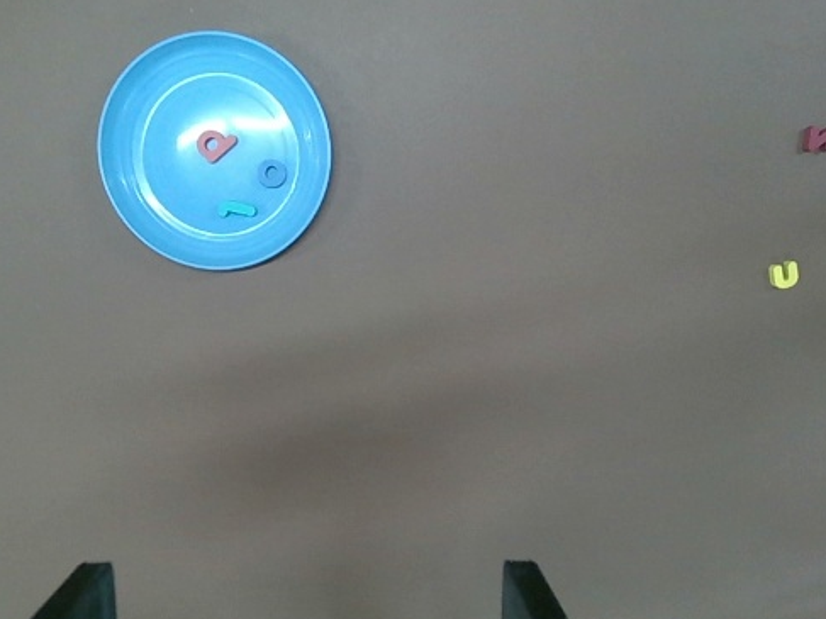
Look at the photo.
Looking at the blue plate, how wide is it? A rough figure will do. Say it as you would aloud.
twenty centimetres
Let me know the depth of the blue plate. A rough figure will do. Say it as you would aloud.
fifty-seven centimetres
